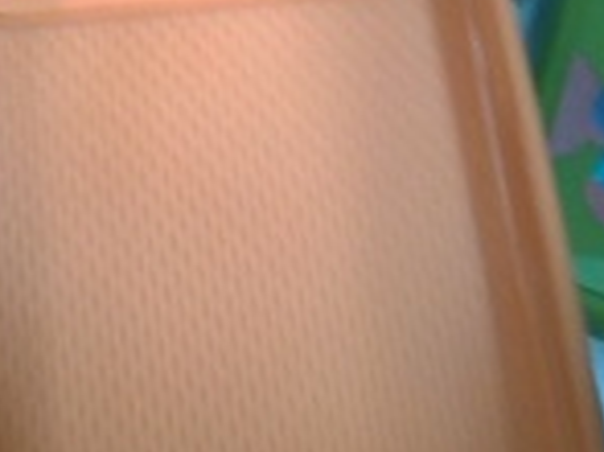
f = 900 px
Question: Estimate how far from the lens the point at (x=351, y=400) is. Use a full sentence.
Answer: The point at (x=351, y=400) sits 9.2 cm from the camera.

Question: what is distance of the point at (x=540, y=281) to the camera
Use a full sentence.
Answer: The point at (x=540, y=281) is at a depth of 9.5 cm.

Question: How far is the point at (x=30, y=10) from where the picture was taken? Use a full sentence.
Answer: The point at (x=30, y=10) is at a depth of 9.3 cm.

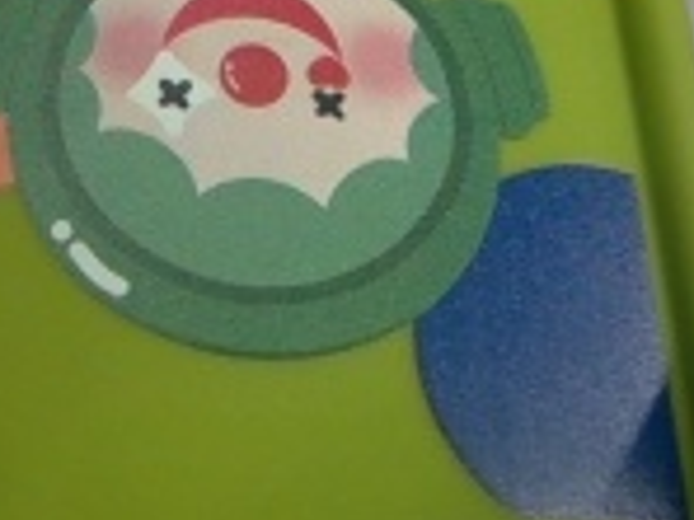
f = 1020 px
Question: Estimate how far from the lens the point at (x=546, y=189) is. Use a full sentence.
Answer: The point at (x=546, y=189) sits 8.0 cm from the camera.

Question: what is distance of the point at (x=588, y=86) to the camera
Use a full sentence.
Answer: The point at (x=588, y=86) is at a depth of 8.4 cm.

Question: How far is the point at (x=649, y=72) from where the picture was taken? Use a full sentence.
Answer: The point at (x=649, y=72) is at a depth of 8.4 cm.

